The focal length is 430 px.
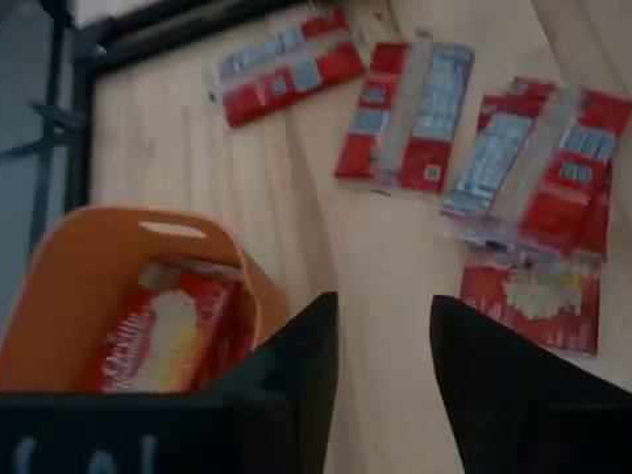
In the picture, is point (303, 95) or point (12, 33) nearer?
point (303, 95)

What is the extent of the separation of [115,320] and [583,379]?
1.334ft

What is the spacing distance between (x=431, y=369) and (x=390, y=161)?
19.2 cm

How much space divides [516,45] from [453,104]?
9.5 centimetres

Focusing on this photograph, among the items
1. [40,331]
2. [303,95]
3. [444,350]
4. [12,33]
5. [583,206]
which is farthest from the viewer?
[12,33]

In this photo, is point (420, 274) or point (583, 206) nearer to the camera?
point (583, 206)

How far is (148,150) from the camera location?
51.1 cm

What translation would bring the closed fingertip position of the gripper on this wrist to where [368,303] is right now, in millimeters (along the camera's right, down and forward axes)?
(26, 38, 261)

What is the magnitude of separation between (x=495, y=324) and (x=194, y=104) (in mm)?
498

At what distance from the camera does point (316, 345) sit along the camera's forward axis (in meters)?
0.075

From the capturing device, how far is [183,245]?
371mm

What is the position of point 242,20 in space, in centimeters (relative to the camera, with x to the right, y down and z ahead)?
(-8.9, -26.7, 53.6)

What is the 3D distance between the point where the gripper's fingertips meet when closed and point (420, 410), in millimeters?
256

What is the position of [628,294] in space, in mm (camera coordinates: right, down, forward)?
(242, 44, 308)

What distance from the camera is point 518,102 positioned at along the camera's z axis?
1.204ft

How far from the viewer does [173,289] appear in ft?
1.255

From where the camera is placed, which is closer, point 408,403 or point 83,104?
point 408,403

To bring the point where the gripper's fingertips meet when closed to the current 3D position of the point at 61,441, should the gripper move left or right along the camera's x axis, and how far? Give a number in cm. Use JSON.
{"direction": "left", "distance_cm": 4.0}

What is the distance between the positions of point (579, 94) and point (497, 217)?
142 millimetres

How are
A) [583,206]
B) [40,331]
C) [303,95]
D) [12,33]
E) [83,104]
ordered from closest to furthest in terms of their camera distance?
[583,206], [40,331], [303,95], [83,104], [12,33]

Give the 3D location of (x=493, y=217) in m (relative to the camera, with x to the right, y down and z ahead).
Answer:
(0.139, -0.015, 0.323)

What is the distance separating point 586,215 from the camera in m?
0.305

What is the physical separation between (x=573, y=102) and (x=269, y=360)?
0.383m

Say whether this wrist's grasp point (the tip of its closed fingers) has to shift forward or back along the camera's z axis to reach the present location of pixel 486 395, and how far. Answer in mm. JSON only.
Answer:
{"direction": "back", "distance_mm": 38}

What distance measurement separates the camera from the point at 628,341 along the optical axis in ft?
0.976

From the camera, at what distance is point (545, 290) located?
0.320 metres

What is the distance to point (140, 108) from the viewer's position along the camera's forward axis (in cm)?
54.0
